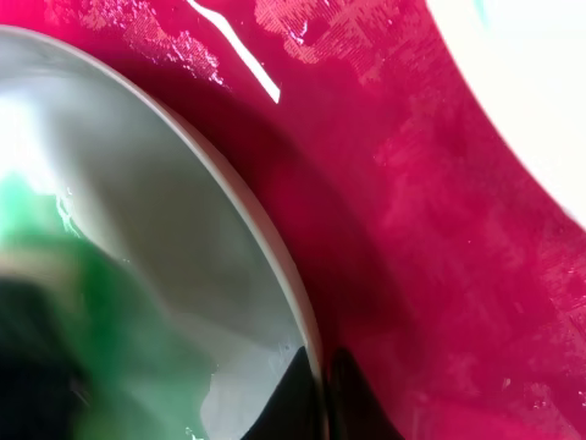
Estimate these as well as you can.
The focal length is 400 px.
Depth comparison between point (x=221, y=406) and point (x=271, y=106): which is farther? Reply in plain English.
Probably point (x=221, y=406).
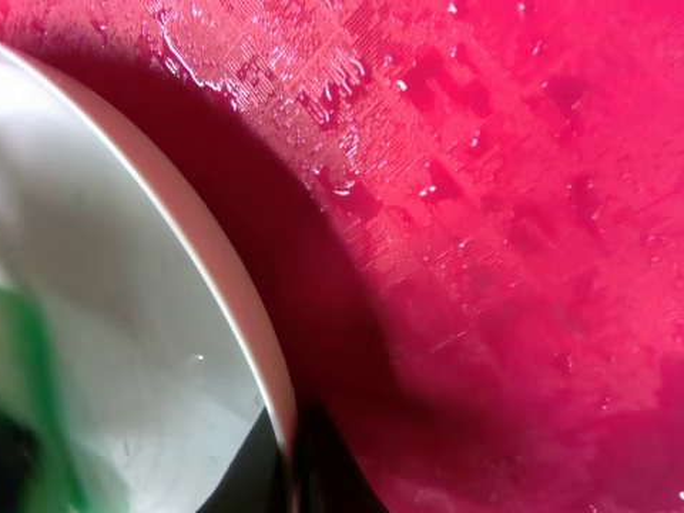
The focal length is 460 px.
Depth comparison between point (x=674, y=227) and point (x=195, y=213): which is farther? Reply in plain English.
Probably point (x=195, y=213).
